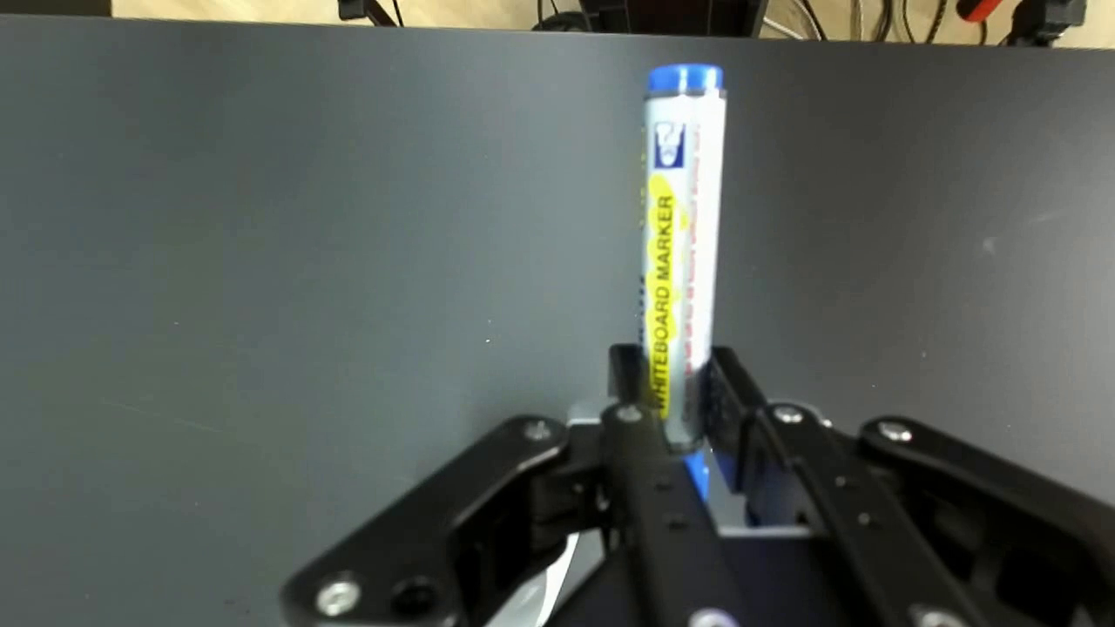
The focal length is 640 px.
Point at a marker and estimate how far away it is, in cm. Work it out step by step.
Pixel: (683, 110)
Edge pixels: (643, 256), (715, 258)
Size in pixels = sqrt((715 - 643)^2 + (258 - 256)^2) = 72 px
True size: about 1.7 cm
Distance = focal length * true size / size in pixels = 640 * 1.7 / 72 = 15.1 cm
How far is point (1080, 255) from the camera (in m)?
0.363
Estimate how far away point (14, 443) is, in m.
0.487
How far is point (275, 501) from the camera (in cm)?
44.4
